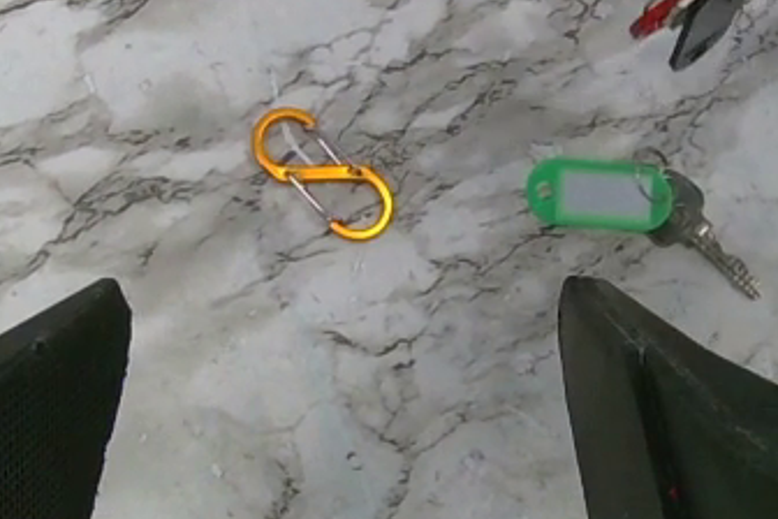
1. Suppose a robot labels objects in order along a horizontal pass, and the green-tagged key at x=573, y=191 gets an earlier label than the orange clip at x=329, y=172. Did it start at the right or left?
right
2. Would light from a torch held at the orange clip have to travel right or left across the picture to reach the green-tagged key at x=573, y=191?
right
